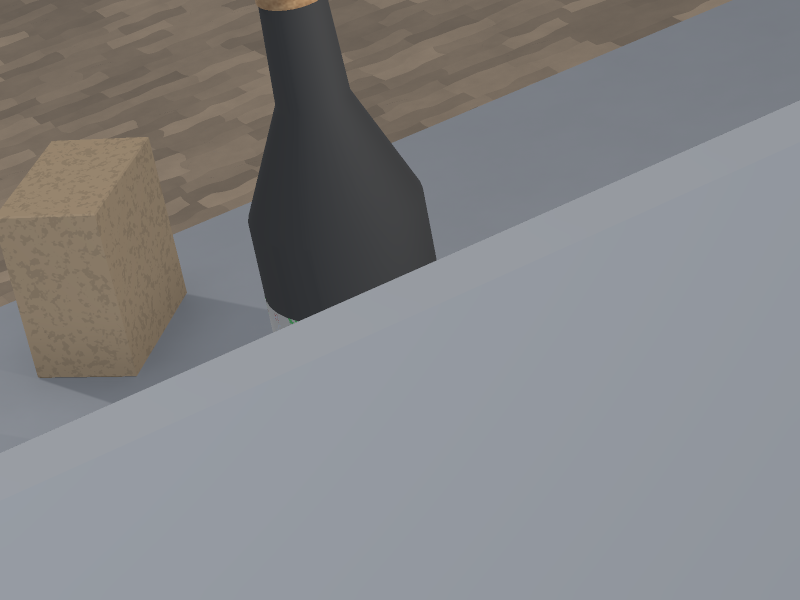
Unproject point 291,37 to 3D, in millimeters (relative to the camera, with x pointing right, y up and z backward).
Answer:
(-44, 106, -1064)

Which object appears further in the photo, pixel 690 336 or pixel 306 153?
pixel 306 153

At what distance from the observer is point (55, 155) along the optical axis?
141.6 cm

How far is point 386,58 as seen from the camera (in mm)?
3664

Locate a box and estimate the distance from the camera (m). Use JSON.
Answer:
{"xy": [92, 257], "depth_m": 1.361}

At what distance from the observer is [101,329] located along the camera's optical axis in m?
1.38

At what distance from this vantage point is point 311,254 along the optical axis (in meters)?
1.09

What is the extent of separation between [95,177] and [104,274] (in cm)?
5.5

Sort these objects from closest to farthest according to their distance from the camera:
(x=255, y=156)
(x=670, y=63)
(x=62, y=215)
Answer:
(x=62, y=215)
(x=670, y=63)
(x=255, y=156)

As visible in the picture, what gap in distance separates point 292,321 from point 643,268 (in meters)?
0.43

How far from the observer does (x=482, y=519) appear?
2.300ft

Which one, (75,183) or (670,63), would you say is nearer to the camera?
(75,183)

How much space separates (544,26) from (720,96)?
2.12 m

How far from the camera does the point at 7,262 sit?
1.38 metres

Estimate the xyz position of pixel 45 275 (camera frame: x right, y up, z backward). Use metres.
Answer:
(-0.186, 0.013, -1.375)

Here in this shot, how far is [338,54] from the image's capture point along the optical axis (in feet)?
3.54

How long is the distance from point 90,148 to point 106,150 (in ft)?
0.04

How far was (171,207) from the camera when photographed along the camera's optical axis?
3379 mm
